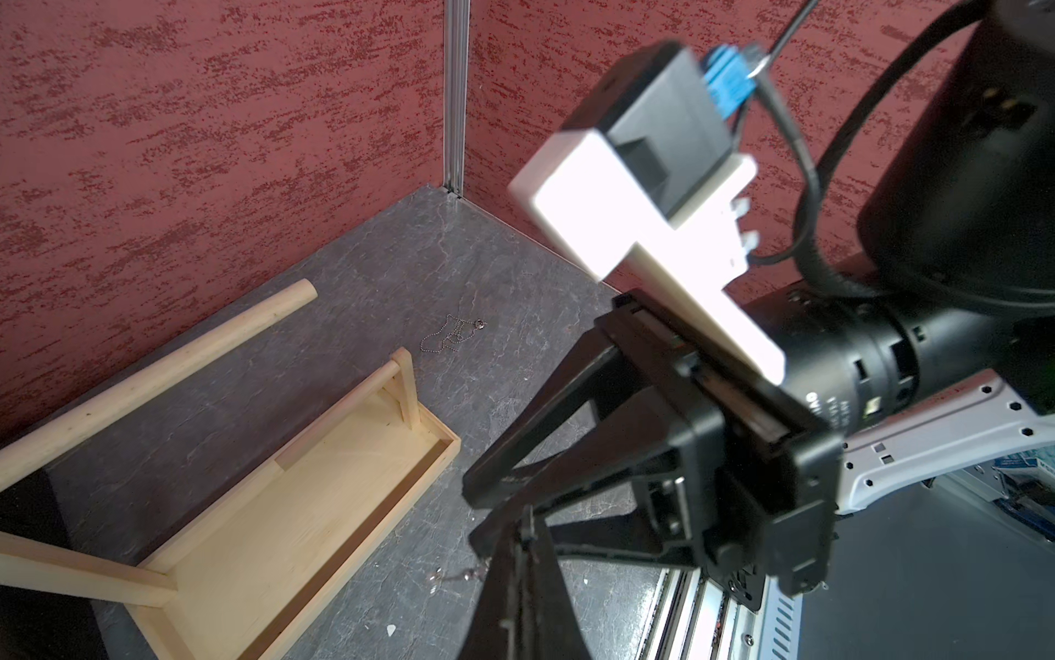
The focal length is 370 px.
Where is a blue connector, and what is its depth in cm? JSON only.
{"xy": [728, 79], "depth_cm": 9.2}
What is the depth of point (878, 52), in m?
0.421
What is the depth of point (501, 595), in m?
0.069
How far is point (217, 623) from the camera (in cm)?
35.7
